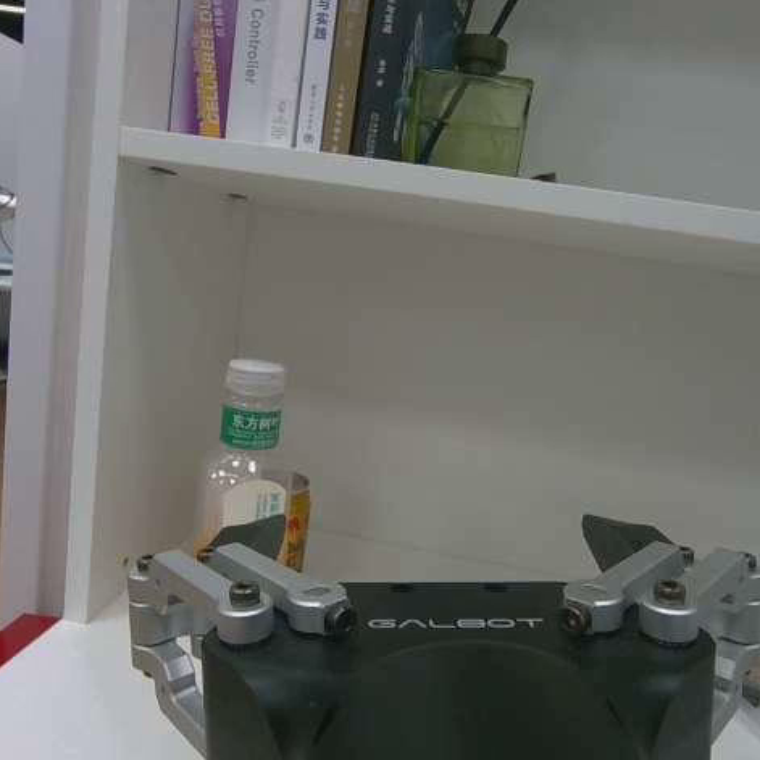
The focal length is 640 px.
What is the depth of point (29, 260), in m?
0.675
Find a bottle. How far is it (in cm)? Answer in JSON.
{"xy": [467, 123], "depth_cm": 47.9}
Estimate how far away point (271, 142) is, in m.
0.438
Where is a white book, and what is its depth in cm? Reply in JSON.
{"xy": [312, 97], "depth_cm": 43.0}
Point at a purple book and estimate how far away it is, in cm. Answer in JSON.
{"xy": [204, 42], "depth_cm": 44.0}
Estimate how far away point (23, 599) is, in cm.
73.8
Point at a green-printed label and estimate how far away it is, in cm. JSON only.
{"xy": [250, 430], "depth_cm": 43.6}
